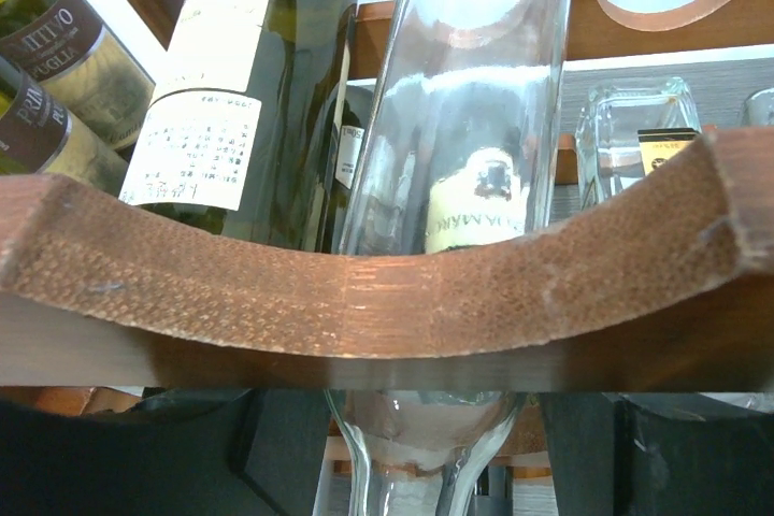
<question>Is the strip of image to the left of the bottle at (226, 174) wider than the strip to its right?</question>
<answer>no</answer>
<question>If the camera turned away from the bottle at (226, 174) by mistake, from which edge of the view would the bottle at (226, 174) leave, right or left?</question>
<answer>left</answer>
